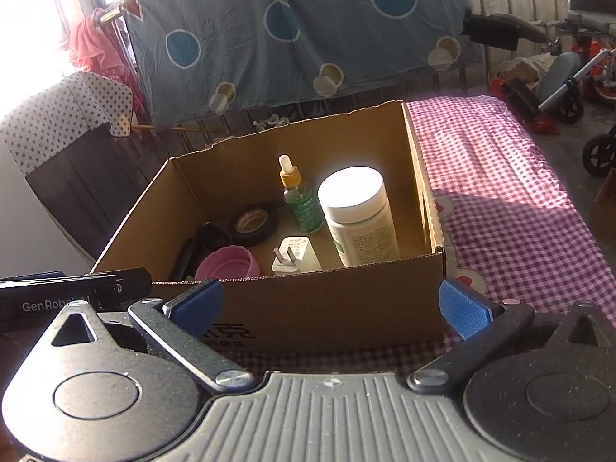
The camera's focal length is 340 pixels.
Imagine looking back at the camera from the far side of the scene. Would the white bottle at (354, 200) be on your right or left compared to the black tape roll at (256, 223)?
(A) left
(B) right
A
Camera's view: is leftward or rightward the way to push the black tape roll so it ends up touching the white bottle at (354, 200)?
(A) rightward
(B) leftward
A
